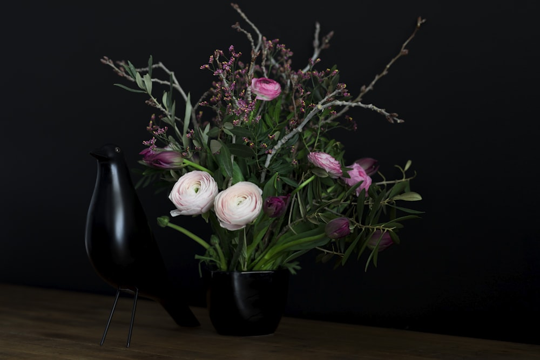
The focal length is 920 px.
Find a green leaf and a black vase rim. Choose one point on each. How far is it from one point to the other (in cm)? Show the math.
Green leaf: at (187, 120), depth ≈ 131.6 cm
Black vase rim: at (249, 271), depth ≈ 128.9 cm
Difference in the image plane ≈ 23.3 cm
Depth difference = 131.6 - 128.9 = 2.7 cm
Straight-line distance = √(difference in the image plane² + depth difference²) = √(23.3² + 2.7²) = 23.5 cm
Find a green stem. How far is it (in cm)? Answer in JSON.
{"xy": [285, 248], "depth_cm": 129.0}
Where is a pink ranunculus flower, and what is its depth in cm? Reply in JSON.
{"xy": [238, 205], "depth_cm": 121.3}
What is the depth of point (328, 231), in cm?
122.8
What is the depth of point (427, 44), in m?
1.443
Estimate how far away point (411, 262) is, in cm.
144.0
